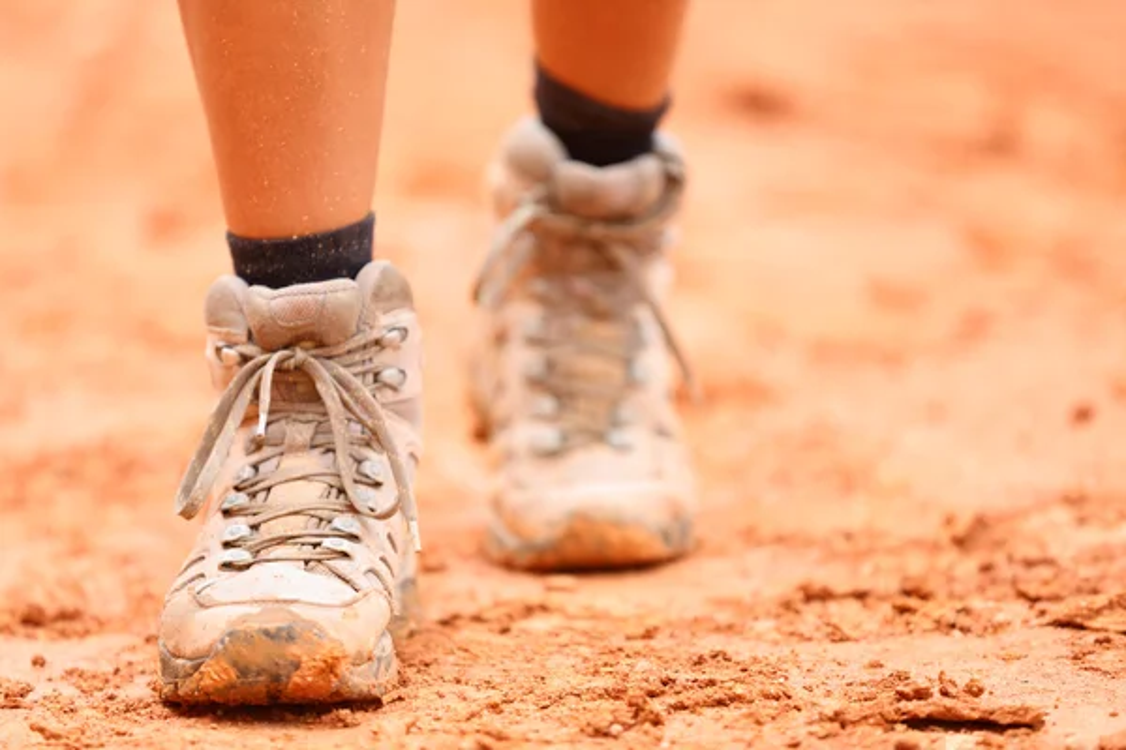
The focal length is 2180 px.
**Question:** Estimate the distance from the camera to the black sock @ x=304, y=255.
**Answer:** approximately 1.019 m

**Question:** How much is the width of the muddy hiking boot @ x=582, y=360?
**Answer:** approximately 0.117 m

**Question:** Which one is closer to the lens, the boot sole @ x=284, y=664 or the muddy hiking boot @ x=582, y=360, in this image?
**Answer:** the boot sole

